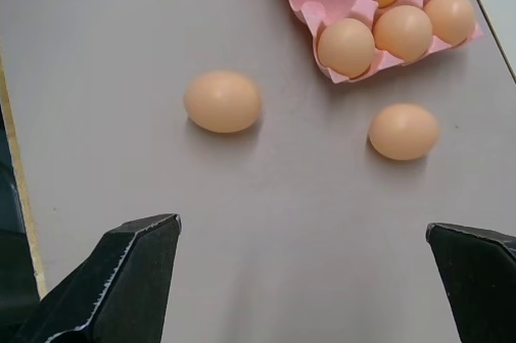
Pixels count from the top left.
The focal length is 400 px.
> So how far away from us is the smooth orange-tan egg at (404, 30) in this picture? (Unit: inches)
10.8 in.
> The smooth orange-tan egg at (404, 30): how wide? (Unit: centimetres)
4.0 cm.
